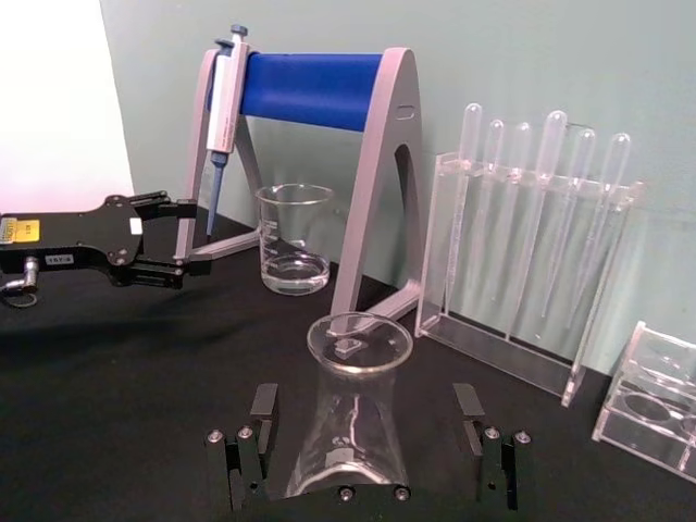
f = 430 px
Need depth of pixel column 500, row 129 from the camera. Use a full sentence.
The range from the camera to pixel column 500, row 129 is 34.9 cm.
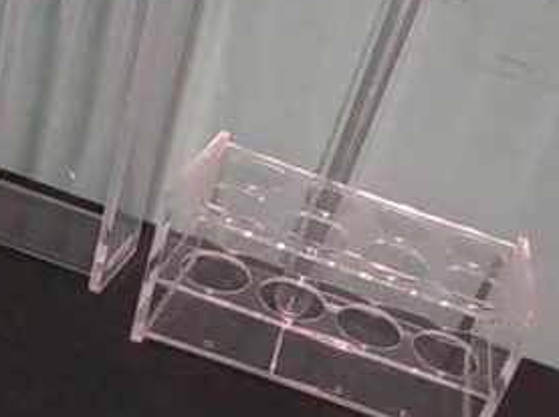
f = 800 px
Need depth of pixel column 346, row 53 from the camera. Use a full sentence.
The range from the camera to pixel column 346, row 53 is 37.2 cm.
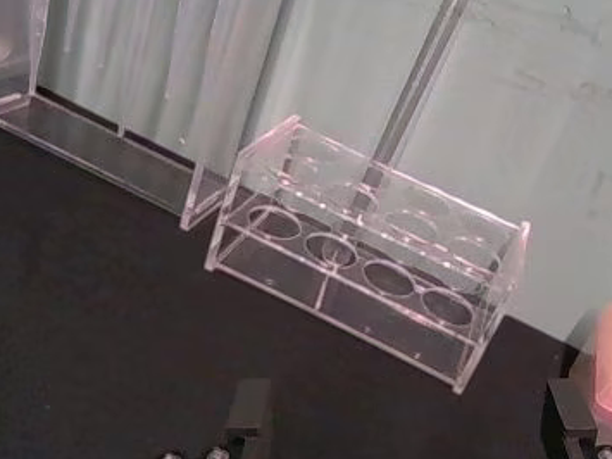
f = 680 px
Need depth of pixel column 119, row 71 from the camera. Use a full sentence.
The range from the camera to pixel column 119, row 71 is 46.8 cm.
